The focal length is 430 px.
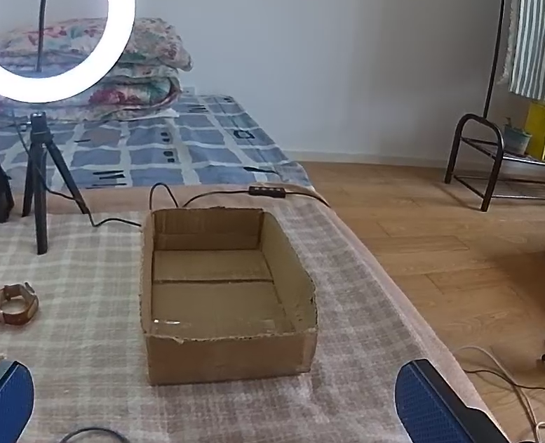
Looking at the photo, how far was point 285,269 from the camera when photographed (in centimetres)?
52.4

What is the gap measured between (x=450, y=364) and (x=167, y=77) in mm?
1155

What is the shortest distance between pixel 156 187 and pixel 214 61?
112.3cm

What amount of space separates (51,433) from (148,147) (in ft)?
2.773

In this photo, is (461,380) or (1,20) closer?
(461,380)

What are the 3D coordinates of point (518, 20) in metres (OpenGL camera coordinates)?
(1.140, 0.900, -1.569)

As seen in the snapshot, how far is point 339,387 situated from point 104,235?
409mm

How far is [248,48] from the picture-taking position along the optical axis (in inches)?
68.56

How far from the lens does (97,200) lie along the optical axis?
2.335ft

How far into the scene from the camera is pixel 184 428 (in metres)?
0.341

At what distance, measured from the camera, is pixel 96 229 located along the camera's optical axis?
0.627m

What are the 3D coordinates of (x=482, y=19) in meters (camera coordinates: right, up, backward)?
(1.152, 1.066, -1.930)

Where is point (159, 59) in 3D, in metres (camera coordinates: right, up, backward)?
(-0.328, 0.491, -1.206)

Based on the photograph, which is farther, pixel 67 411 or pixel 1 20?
pixel 1 20

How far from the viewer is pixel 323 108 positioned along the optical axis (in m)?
1.959

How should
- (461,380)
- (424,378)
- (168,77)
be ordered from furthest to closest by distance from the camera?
1. (168,77)
2. (461,380)
3. (424,378)

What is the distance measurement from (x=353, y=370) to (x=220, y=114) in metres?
1.186

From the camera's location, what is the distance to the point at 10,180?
0.769m

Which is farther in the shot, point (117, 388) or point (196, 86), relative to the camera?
point (196, 86)

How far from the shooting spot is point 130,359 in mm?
402

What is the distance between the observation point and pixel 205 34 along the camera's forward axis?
5.465 ft

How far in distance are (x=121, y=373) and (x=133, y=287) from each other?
146 mm

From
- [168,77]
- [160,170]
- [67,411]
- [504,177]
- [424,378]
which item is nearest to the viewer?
[424,378]
